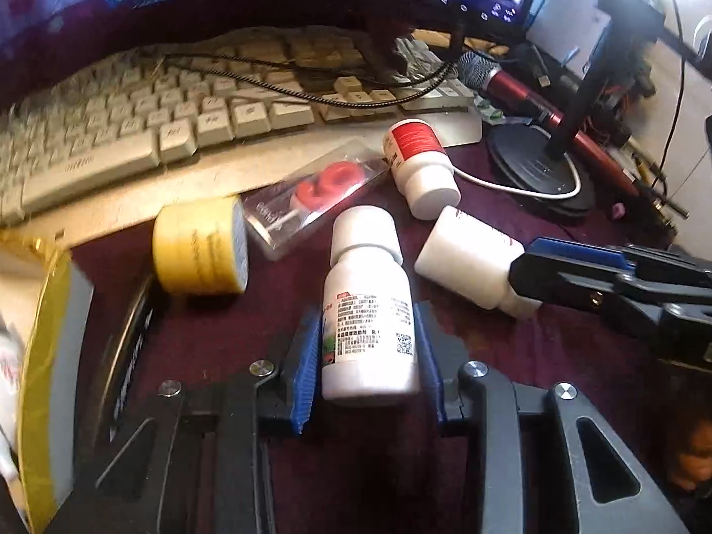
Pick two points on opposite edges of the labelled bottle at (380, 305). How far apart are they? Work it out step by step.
True span ≈ 3.1 cm
Edges: (323, 305), (412, 305)
Apparent span = 412 − 323 = 89 px
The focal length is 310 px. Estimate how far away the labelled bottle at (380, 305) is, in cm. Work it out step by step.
Distance = focal length × true span / apparent span = 310 × 3.1 / 89 = 10.8 cm
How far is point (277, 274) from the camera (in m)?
0.141
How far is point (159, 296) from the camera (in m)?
0.120
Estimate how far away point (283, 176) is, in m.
0.175
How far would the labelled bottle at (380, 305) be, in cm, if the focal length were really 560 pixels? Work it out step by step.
Distance = focal length × true span / apparent span = 560 × 3.1 / 89 = 19.5 cm
